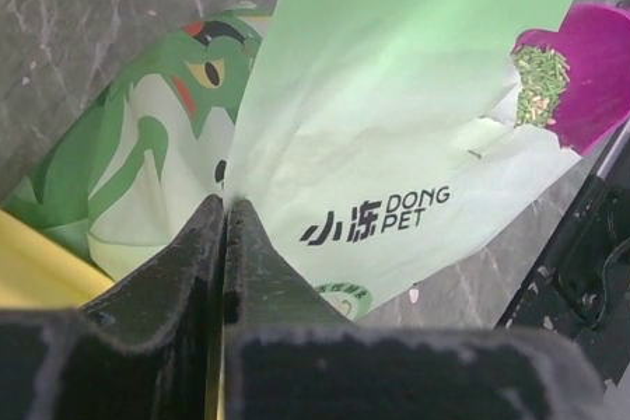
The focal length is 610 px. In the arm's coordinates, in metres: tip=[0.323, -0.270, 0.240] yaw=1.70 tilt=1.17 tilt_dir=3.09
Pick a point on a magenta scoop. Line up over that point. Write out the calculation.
Magenta scoop: pixel (608, 41)
Spot straight below the gripper: (128, 239)
Offset right in the picture ≈ 0.195 m
Offset up in the picture ≈ 0.093 m
Picture right, in the arm's axes = (cos(yaw), sin(yaw)) = (cos(1.70), sin(1.70)) = (-0.129, 0.992)
Picture up, in the arm's axes = (-sin(yaw), cos(yaw)) = (-0.992, -0.129)
Move = offset right × picture right + offset up × picture up = 0.195 × (-0.129, 0.992) + 0.093 × (-0.992, -0.129) = (-0.117, 0.181) m
Target = tip + move = (0.323, -0.270) + (-0.117, 0.181) = (0.206, -0.089) m
Length of the move = √((-0.117)² + 0.181²) = 0.216 m
Already lined up (within 0.02 m)? 0.216 ≥ 0.02, so no
